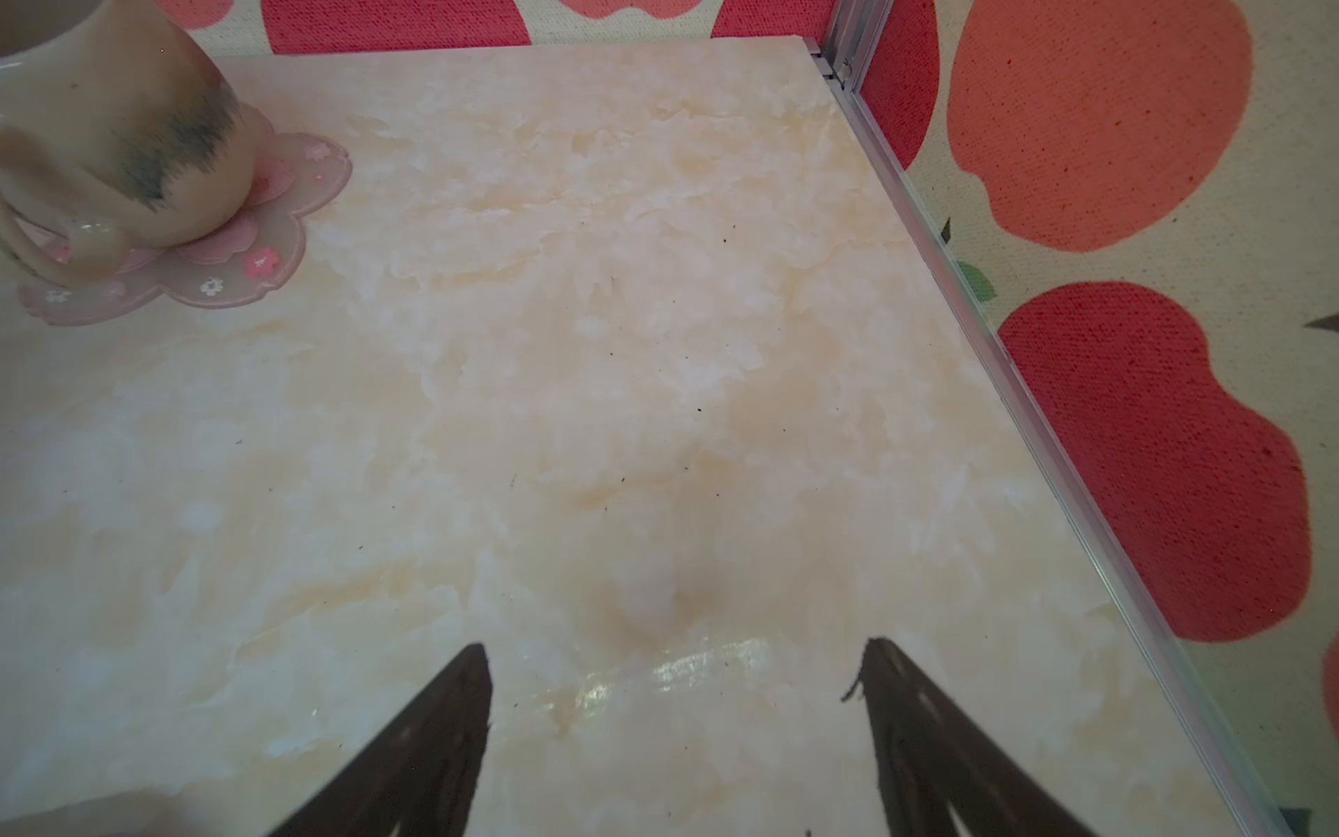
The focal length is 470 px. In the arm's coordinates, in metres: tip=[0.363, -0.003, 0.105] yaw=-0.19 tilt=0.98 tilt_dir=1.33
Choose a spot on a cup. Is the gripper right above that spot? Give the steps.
Cup: pixel (127, 137)
Going straight down, the gripper lands at: (652, 673)
Gap right in the picture ≈ -0.214 m
Gap up in the picture ≈ 0.175 m
Picture right, in the arm's axes = (cos(yaw), sin(yaw)) = (cos(-0.19), sin(-0.19)) = (0.982, -0.189)
Picture up, in the arm's axes = (-sin(yaw), cos(yaw)) = (0.189, 0.982)
Move = gap right × picture right + gap up × picture up = -0.214 × (0.982, -0.189) + 0.175 × (0.189, 0.982) = (-0.177, 0.212) m
Target = tip + move = (0.363, -0.003) + (-0.177, 0.212) = (0.186, 0.209) m
Length of the move = √((-0.177)² + 0.212²) = 0.276 m
Lined up (within 0.02 m)? 0.276 ≥ 0.02, so no
